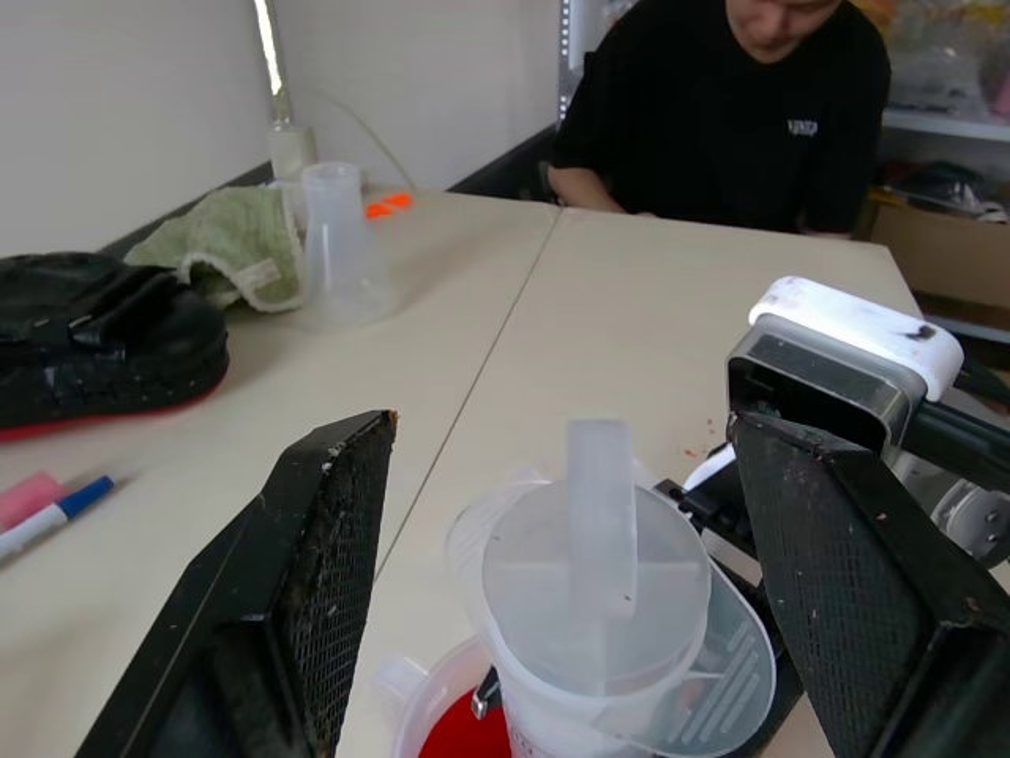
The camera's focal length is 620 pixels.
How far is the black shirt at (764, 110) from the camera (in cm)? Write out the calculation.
True span ≈ 47.5 cm
Edge pixels: (576, 88), (880, 124)
Span in pixels = √((880 - 576)² + (124 - 88)²) = 306 px
Depth = focal length · true span / span in pixels = 620 · 47.5 / 306 = 96.2 cm
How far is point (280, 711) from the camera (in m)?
0.063
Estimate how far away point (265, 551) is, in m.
0.064
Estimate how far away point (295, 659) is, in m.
0.063
